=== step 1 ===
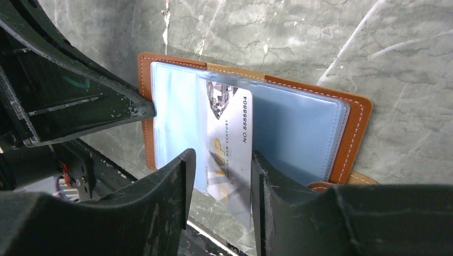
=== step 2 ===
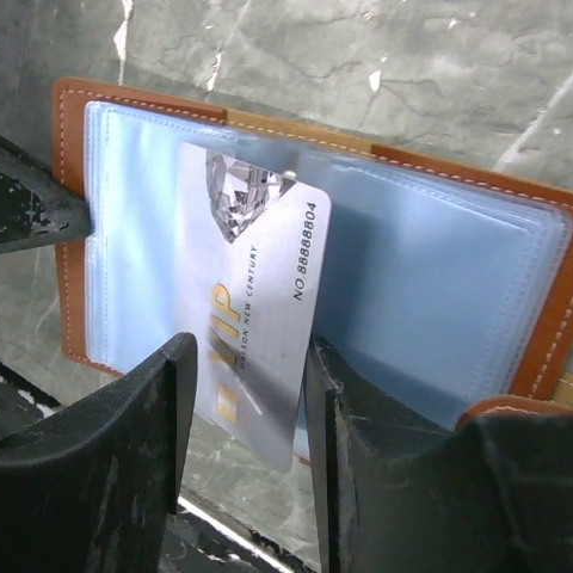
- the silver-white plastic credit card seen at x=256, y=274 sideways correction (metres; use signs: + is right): 0.002
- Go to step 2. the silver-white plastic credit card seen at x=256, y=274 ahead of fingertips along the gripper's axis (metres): 0.010
